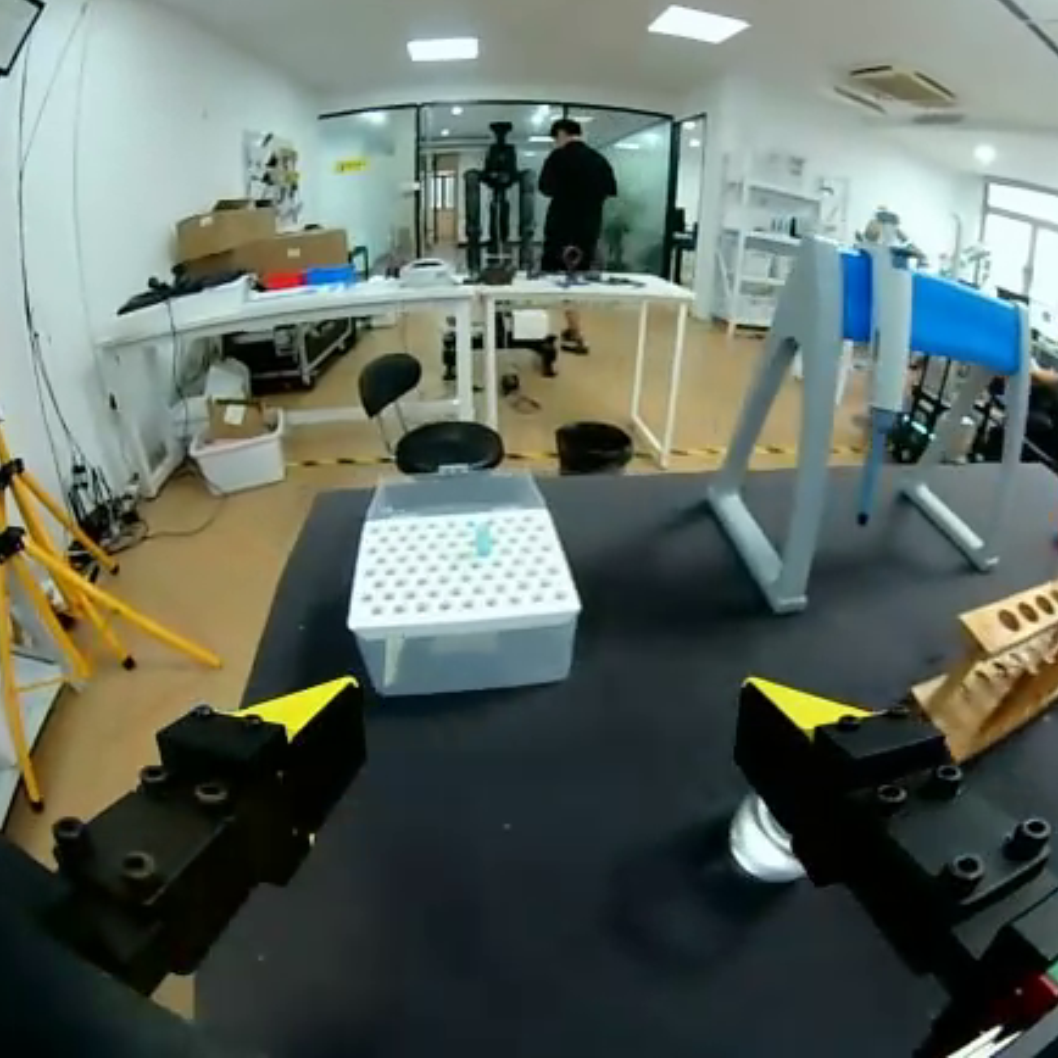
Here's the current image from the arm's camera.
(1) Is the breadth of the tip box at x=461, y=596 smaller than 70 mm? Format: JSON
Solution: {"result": false}
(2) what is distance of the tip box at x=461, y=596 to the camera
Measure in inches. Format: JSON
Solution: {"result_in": 11.2}
